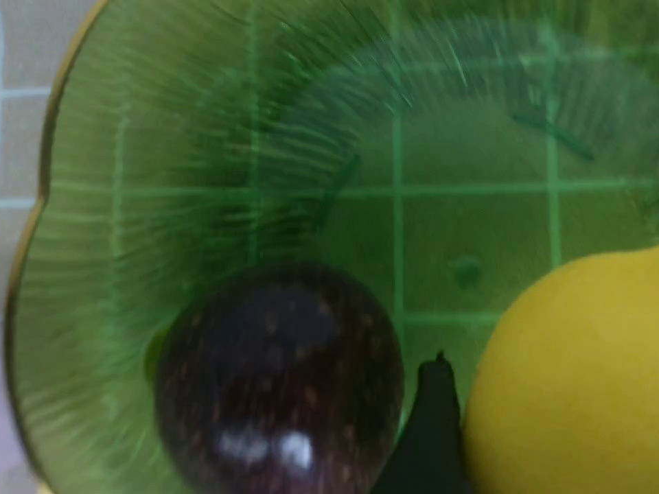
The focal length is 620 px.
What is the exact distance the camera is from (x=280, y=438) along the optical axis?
0.425 ft

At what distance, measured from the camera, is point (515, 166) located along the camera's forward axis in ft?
0.645

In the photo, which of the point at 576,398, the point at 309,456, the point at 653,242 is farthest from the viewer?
the point at 653,242

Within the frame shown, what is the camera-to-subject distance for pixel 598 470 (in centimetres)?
8.1

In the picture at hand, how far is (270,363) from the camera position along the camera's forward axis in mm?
134

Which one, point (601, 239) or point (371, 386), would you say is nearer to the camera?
point (371, 386)

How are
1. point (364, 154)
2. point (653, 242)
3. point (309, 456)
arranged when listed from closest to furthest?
1. point (309, 456)
2. point (653, 242)
3. point (364, 154)

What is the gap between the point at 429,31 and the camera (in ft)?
0.662

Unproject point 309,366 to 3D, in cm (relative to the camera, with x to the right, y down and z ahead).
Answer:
(-0.4, 2.6, 13.3)

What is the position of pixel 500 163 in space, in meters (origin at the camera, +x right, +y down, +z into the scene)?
(0.055, -0.027, 0.197)

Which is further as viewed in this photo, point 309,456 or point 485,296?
point 485,296

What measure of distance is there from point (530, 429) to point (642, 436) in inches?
0.60

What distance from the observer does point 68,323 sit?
19.1 centimetres

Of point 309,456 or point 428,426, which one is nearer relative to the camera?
point 428,426

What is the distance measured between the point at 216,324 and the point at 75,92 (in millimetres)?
93

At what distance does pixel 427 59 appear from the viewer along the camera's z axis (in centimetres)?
20.3

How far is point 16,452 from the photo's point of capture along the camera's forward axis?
0.647 ft

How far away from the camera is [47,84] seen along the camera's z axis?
0.809 feet

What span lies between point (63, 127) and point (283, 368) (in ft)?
0.351

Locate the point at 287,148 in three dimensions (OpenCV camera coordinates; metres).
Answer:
(-0.014, -0.033, 0.213)

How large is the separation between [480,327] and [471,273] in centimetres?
1.8

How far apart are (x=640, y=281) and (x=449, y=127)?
0.388 feet

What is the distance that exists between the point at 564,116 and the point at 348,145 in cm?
7.0
